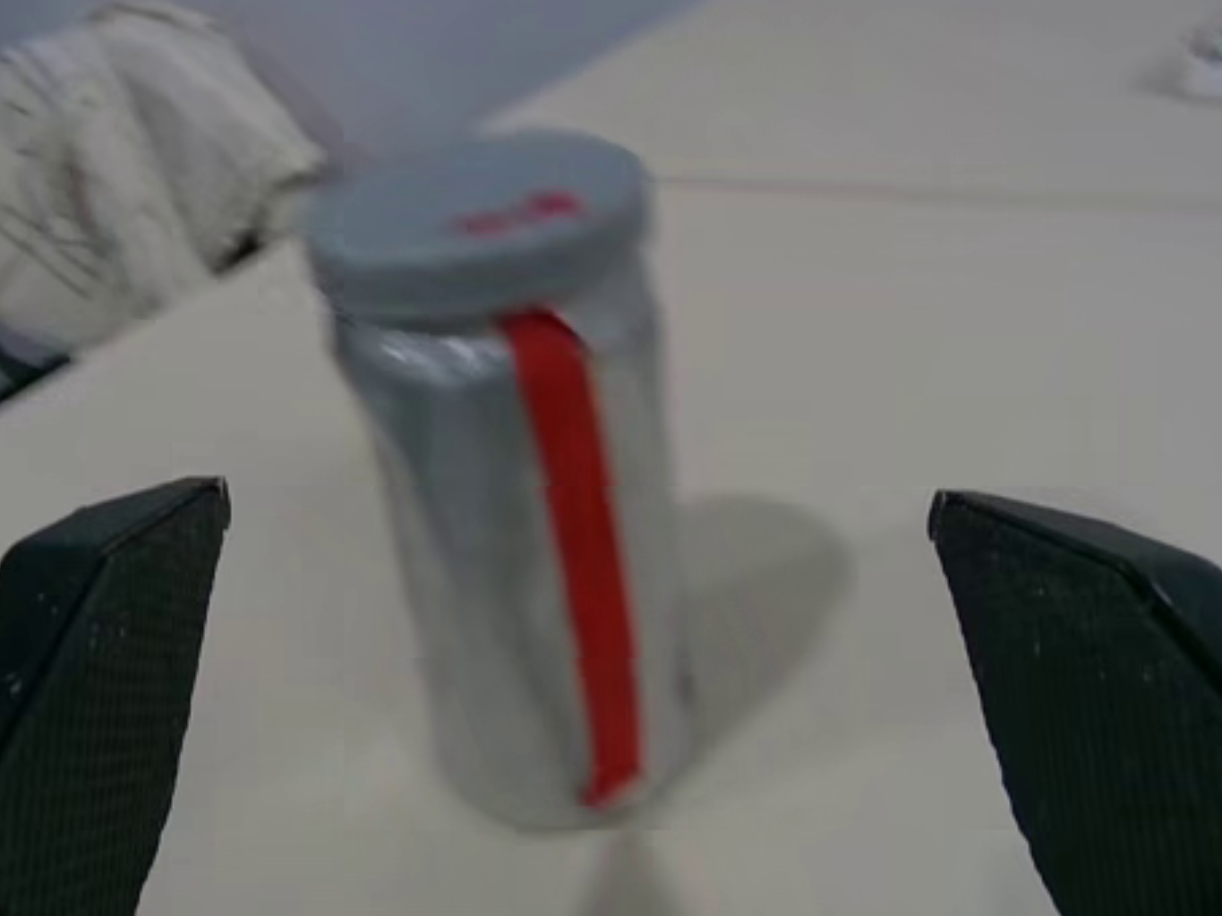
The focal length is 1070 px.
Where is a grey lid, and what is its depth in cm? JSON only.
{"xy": [490, 226], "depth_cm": 14.5}
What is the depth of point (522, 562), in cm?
15.4
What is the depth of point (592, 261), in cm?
14.3
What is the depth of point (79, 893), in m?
0.067
